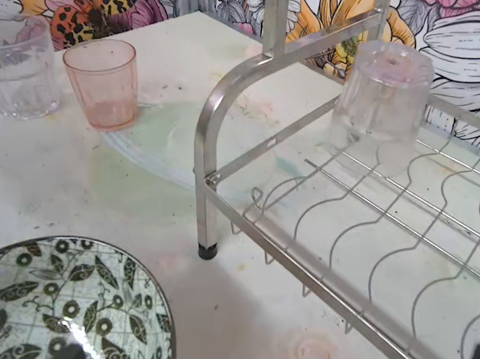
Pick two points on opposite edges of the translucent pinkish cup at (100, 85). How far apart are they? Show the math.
Real size: about 6.4 cm
Opposite edges: (75, 92), (136, 77)
Apparent size = sqrt((136 - 75)^2 + (92 - 77)^2) = 63 px
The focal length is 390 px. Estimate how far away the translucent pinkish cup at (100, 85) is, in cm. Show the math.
Distance = focal length * real size / apparent size = 390 * 6.4 / 63 = 39.6 cm
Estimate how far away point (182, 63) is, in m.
0.583
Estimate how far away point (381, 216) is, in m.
0.382
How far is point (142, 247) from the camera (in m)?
0.335
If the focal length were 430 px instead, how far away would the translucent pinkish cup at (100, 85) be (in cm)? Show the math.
Distance = focal length * real size / apparent size = 430 * 6.4 / 63 = 43.7 cm
